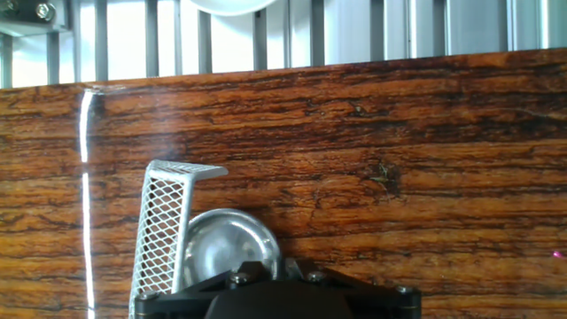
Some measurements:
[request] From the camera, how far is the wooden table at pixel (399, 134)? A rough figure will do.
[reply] 10 inches
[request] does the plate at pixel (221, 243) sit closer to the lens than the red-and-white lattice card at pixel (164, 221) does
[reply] no
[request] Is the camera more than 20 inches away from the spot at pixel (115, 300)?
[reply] no
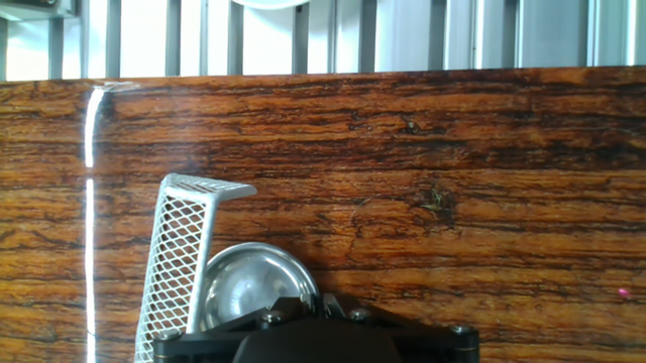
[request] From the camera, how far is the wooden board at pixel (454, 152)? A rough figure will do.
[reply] 10 inches
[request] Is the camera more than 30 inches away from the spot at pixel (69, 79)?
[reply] no
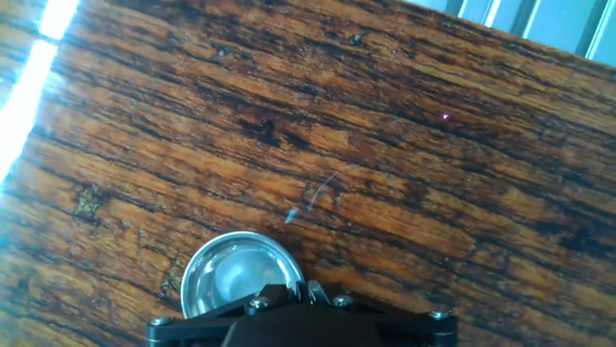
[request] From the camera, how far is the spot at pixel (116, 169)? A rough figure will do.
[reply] 11 inches
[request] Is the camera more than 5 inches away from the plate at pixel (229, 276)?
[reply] yes
